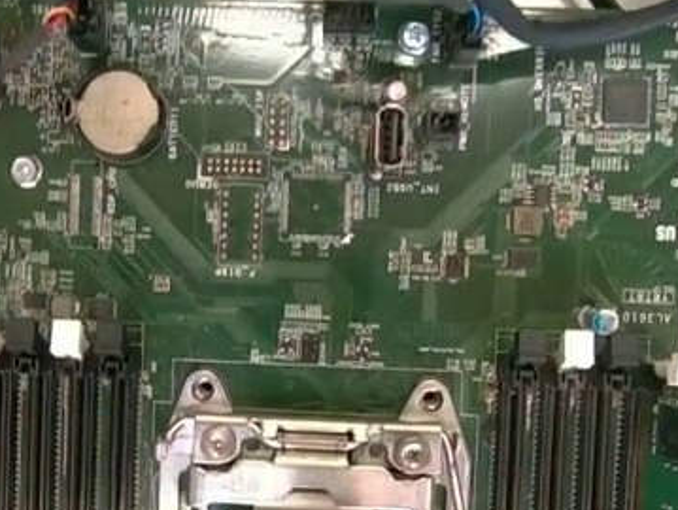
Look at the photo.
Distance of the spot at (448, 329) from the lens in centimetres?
Roughly 18.5 centimeters

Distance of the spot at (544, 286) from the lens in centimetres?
Roughly 18.6 centimeters

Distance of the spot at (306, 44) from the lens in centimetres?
Roughly 18.7 centimeters

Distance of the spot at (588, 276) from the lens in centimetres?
Roughly 18.7 centimeters

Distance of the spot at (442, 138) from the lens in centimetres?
Roughly 18.4 centimeters

